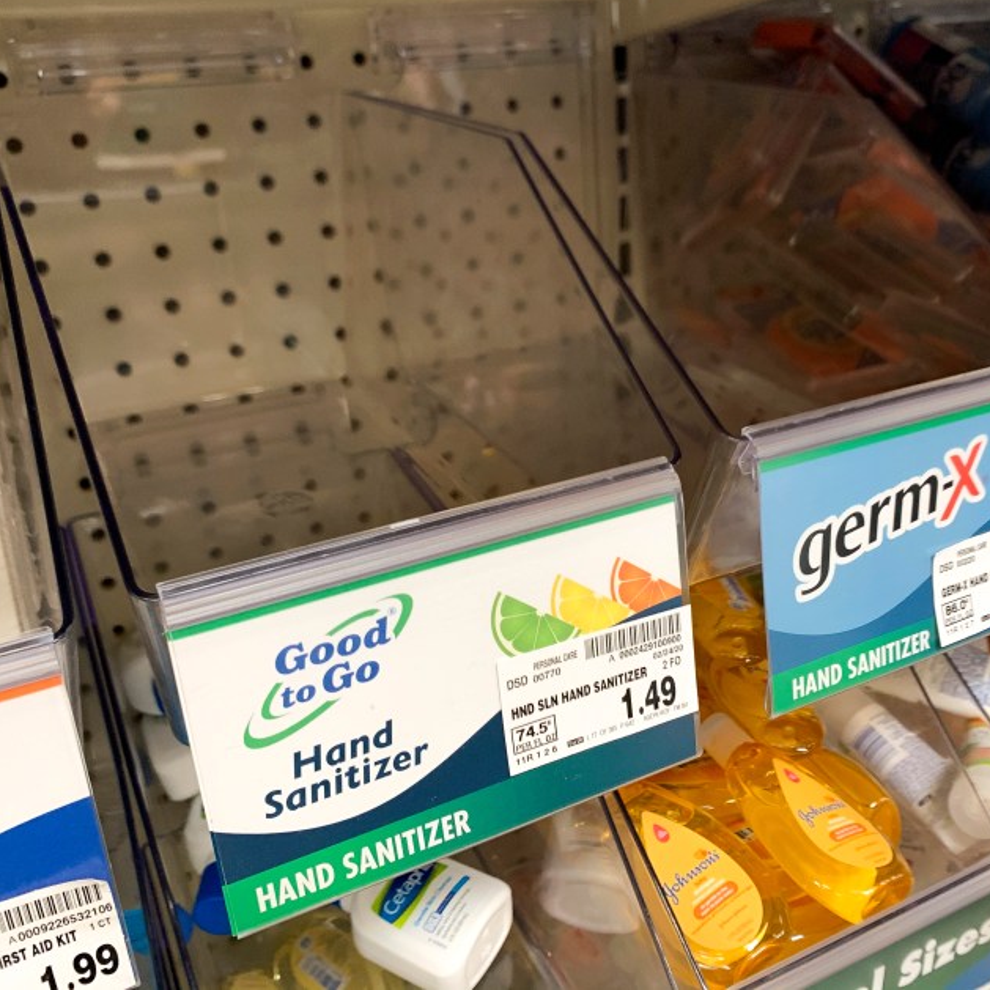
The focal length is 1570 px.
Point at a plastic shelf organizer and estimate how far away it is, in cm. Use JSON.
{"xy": [353, 460], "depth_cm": 53.0}
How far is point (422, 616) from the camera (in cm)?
35.6
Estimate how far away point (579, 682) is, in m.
0.377
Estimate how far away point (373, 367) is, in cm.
53.8
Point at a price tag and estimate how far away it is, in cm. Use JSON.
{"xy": [597, 688], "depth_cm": 38.0}
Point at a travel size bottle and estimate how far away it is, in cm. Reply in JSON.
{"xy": [808, 825], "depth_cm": 43.0}
